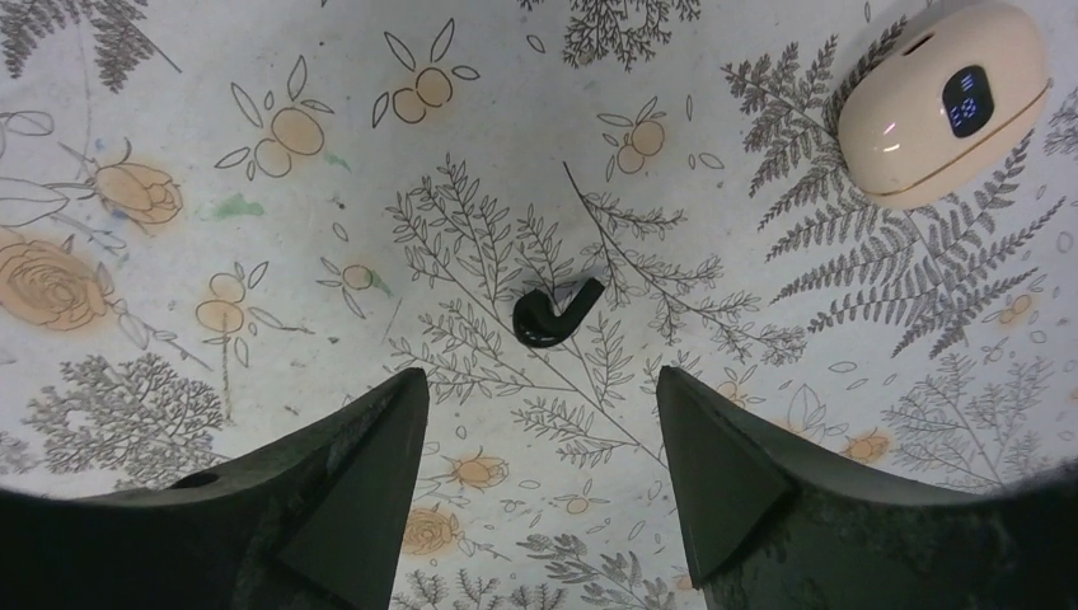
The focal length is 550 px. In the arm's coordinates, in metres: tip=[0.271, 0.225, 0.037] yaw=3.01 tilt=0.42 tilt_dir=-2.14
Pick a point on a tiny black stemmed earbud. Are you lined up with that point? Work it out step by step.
Tiny black stemmed earbud: at (544, 329)
Going straight down, the gripper lands at: (524, 324)
Error right in the image ≈ 0.006 m
Error up in the image ≈ -0.002 m
Image right, in the arm's axes = (cos(yaw), sin(yaw)) = (cos(3.01), sin(3.01)) = (-0.991, 0.131)
Image up, in the arm's axes = (-sin(yaw), cos(yaw)) = (-0.131, -0.991)
Move = error right × image right + error up × image up = 0.006 × (-0.991, 0.131) + (-0.002) × (-0.131, -0.991) = (-0.006, 0.003) m
Goal = tip + move = (0.271, 0.225) + (-0.006, 0.003) = (0.265, 0.228) m
Distance to move = √((-0.006)² + 0.003²) = 0.007 m
Lined up (within 0.02 m)? 0.007 < 0.02, so yes
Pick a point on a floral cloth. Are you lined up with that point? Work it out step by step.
Floral cloth: at (304, 177)
Going straight down, the gripper lands at: (524, 324)
Error right in the image ≈ -0.058 m
Error up in the image ≈ 0.049 m
Image right, in the arm's axes = (cos(yaw), sin(yaw)) = (cos(3.01), sin(3.01)) = (-0.991, 0.131)
Image up, in the arm's axes = (-sin(yaw), cos(yaw)) = (-0.131, -0.991)
Move = error right × image right + error up × image up = -0.058 × (-0.991, 0.131) + 0.049 × (-0.131, -0.991) = (0.051, -0.056) m
Goal = tip + move = (0.271, 0.225) + (0.051, -0.056) = (0.322, 0.169) m
Distance to move = √(0.051² + (-0.056)²) = 0.076 m
Lined up (within 0.02 m)? 0.076 ≥ 0.02, so no
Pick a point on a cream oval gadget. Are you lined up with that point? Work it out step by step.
Cream oval gadget: at (945, 107)
Going straight down, the gripper lands at: (524, 324)
Error right in the image ≈ 0.110 m
Error up in the image ≈ 0.065 m
Image right, in the arm's axes = (cos(yaw), sin(yaw)) = (cos(3.01), sin(3.01)) = (-0.991, 0.131)
Image up, in the arm's axes = (-sin(yaw), cos(yaw)) = (-0.131, -0.991)
Move = error right × image right + error up × image up = 0.110 × (-0.991, 0.131) + 0.065 × (-0.131, -0.991) = (-0.118, -0.050) m
Goal = tip + move = (0.271, 0.225) + (-0.118, -0.050) = (0.153, 0.175) m
Distance to move = √((-0.118)² + (-0.050)²) = 0.128 m
Lined up (within 0.02 m)? 0.128 ≥ 0.02, so no
